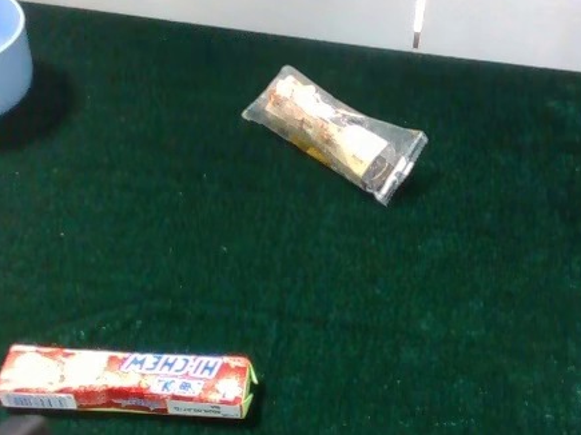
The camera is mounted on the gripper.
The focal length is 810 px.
Q1. Depth to the bar at column 124, row 380, please.
A1. 421 millimetres.

Q2. Please report the distance between the lens and the spot at column 546, row 4.
A2. 619 millimetres.

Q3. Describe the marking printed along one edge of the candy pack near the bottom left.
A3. It has a barcode of thin dark lines on a pale background.

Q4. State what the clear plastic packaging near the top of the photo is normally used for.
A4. It is normally used to hold a product and keep it clean and protected.

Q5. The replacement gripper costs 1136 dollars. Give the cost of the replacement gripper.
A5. The replacement gripper costs 1136 dollars.

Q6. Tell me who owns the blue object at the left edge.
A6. I can't tell who owns it from the photo.

